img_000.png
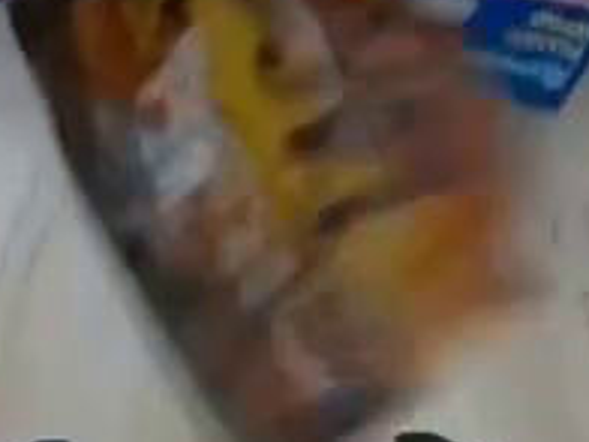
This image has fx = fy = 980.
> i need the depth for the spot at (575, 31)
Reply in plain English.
The spot at (575, 31) sits about 13.7 in away.
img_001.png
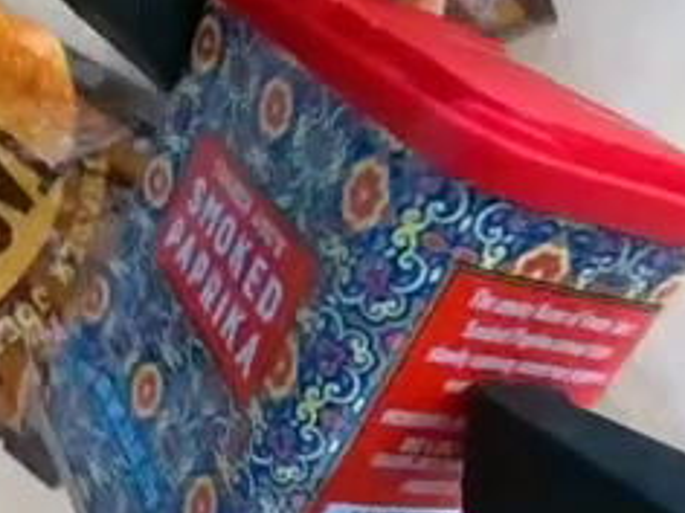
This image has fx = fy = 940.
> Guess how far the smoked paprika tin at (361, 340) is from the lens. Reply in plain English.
4.0 in.
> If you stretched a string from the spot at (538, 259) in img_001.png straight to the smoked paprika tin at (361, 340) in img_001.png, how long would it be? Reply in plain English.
Estimated: 0.8 in.
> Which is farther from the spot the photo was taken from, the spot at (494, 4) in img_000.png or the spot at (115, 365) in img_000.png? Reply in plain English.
My answer is the spot at (494, 4) in img_000.png.
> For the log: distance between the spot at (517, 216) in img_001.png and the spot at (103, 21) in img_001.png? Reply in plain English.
Close to 2.7 in.
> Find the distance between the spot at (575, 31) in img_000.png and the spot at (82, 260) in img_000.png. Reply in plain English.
I'd say 7.3 in.
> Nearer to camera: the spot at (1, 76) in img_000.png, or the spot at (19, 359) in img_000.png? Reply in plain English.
Going with the spot at (19, 359) in img_000.png.
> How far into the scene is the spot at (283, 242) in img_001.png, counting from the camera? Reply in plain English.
Around 4.3 in.
